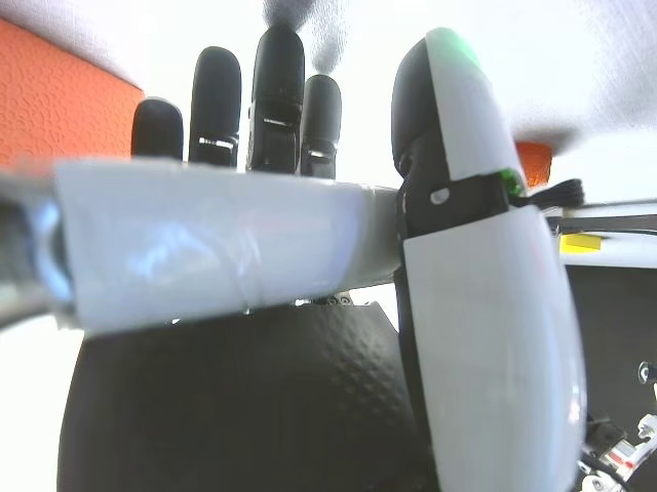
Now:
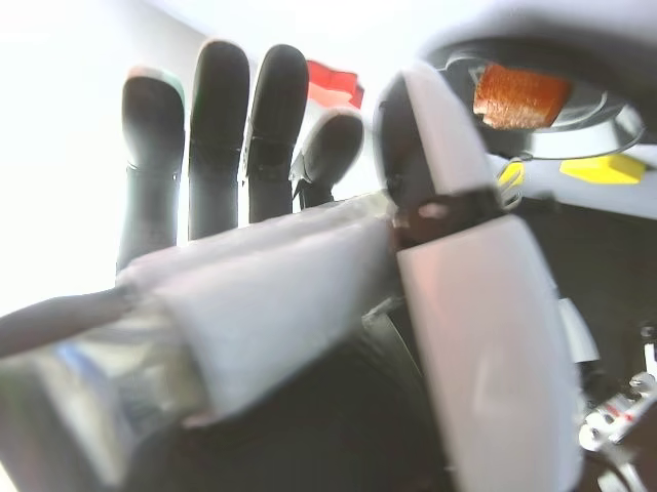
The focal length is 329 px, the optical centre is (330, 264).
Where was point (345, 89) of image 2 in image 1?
hidden
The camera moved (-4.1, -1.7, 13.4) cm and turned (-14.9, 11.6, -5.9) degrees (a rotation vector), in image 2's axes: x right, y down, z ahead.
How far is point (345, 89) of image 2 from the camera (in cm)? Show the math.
Same point in image 1: hidden, so can't triangulate
Depth by eye ≈ 25.3 cm
